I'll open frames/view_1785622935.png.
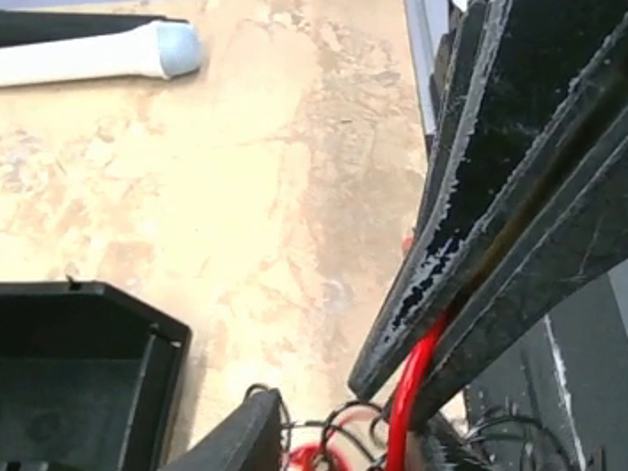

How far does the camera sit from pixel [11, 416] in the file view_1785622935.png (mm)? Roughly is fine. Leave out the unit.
455
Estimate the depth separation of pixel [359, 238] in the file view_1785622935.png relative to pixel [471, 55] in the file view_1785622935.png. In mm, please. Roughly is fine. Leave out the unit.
390
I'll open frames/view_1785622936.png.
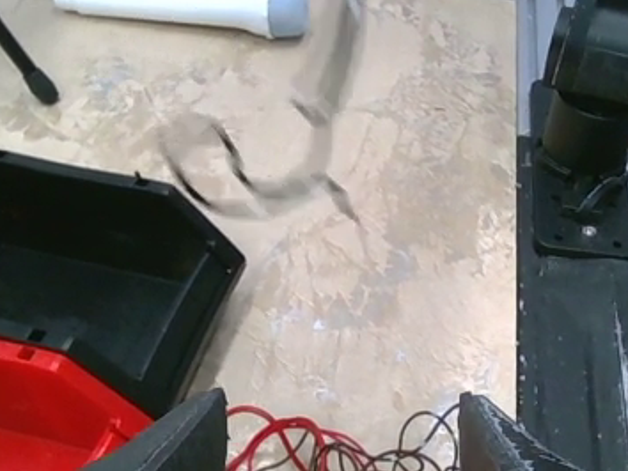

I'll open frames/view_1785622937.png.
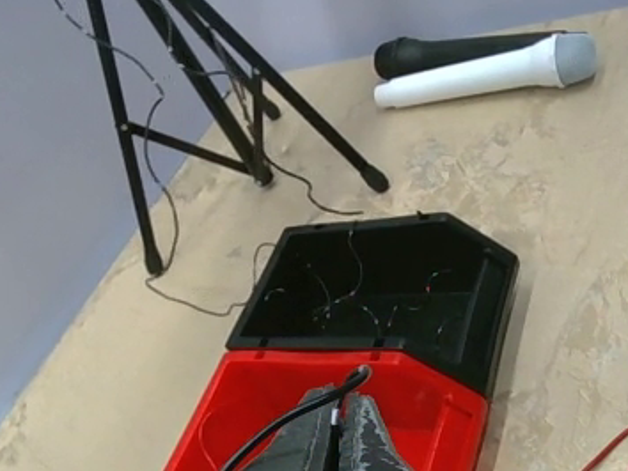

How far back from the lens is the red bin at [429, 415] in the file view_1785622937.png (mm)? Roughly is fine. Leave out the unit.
433
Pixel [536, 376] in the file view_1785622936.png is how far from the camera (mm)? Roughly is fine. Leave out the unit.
394
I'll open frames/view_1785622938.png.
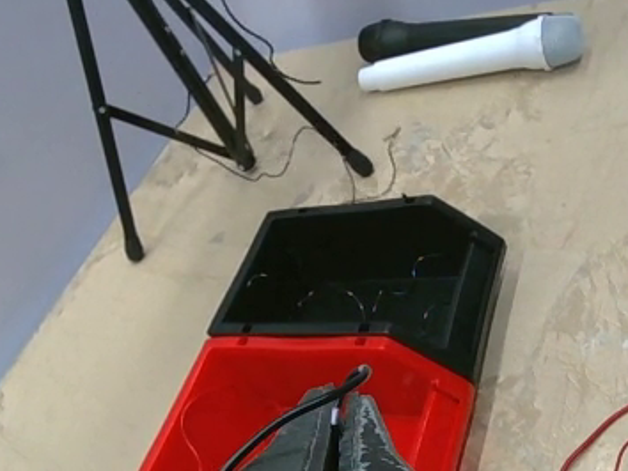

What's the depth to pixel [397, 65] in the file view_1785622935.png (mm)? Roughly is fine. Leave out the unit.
644
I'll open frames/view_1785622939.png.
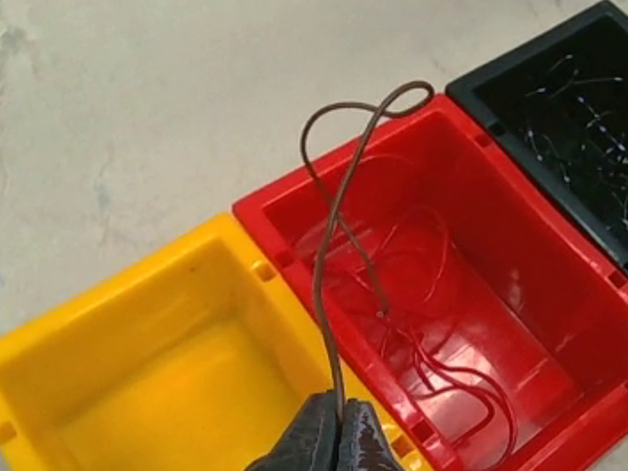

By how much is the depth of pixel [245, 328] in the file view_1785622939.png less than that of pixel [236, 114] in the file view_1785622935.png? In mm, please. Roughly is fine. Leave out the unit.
273
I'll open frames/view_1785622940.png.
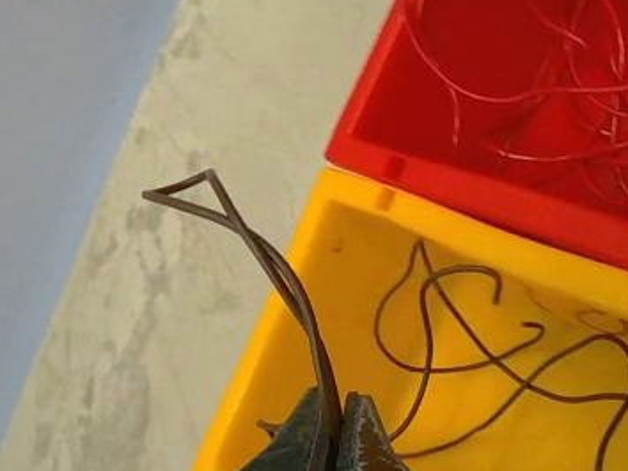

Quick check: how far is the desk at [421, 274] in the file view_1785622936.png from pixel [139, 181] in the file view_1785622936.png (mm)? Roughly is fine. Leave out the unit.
185
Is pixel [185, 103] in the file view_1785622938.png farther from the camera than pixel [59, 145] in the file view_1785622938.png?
yes
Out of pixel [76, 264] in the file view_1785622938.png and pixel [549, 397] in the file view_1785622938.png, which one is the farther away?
pixel [76, 264] in the file view_1785622938.png
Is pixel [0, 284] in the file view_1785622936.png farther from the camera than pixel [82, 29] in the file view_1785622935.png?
no
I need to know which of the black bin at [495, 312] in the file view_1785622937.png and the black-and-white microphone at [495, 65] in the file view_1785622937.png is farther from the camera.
black-and-white microphone
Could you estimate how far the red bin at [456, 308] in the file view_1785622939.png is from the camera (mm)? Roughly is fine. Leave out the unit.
361
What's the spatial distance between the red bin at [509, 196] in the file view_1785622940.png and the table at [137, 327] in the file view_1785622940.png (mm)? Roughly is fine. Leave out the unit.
320
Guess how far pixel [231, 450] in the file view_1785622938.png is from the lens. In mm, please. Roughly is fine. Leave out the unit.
471
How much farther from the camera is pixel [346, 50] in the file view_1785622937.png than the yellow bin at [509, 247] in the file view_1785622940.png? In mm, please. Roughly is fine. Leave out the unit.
756
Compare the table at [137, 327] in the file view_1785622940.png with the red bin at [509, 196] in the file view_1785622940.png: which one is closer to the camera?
red bin
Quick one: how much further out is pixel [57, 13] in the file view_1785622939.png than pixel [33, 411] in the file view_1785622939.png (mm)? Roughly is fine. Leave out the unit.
170
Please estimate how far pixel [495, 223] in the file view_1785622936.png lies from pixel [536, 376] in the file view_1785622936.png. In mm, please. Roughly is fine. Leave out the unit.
131
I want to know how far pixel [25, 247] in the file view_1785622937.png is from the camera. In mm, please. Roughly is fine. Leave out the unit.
765
